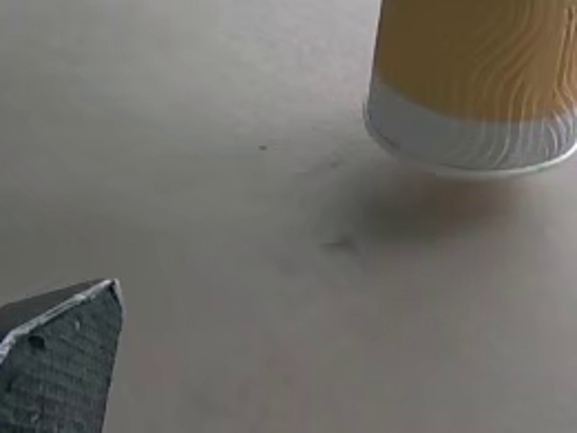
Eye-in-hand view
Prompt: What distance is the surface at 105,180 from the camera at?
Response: About 286 mm from the camera.

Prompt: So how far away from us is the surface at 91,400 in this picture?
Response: About 93 mm.

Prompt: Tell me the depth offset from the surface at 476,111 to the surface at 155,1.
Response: 121 mm.

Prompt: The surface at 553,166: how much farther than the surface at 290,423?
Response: Roughly 77 mm.

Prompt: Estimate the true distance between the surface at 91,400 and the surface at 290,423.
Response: They're about 126 mm apart.

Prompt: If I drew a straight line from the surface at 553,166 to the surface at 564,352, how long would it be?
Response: I get 83 mm.

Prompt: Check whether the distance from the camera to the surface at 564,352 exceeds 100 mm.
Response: yes

